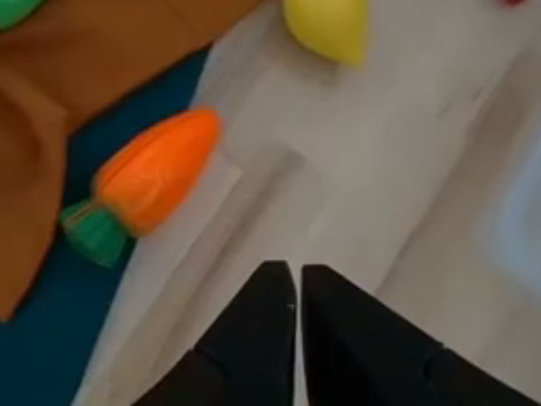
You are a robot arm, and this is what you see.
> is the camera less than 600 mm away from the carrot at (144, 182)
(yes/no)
yes
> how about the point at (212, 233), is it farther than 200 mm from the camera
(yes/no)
yes
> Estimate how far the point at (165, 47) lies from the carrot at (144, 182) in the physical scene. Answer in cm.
8.3 cm
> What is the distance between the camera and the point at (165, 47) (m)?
0.354 m or so.
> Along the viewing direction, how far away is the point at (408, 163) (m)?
0.381 m or so.
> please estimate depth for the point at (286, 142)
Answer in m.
0.369 m, roughly.
